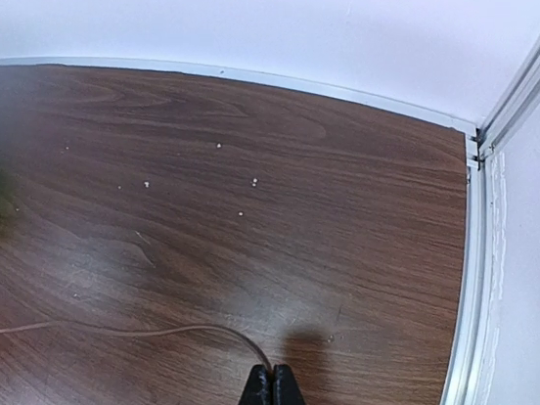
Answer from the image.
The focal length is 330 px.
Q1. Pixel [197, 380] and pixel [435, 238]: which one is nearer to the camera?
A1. That's pixel [197, 380].

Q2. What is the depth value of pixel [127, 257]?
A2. Its depth is about 295 mm.

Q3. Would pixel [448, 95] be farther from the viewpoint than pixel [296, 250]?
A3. yes

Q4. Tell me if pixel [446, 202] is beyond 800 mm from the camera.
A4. no

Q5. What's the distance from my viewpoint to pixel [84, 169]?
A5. It's 341 mm away.

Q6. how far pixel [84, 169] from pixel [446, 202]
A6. I'd say 396 mm.

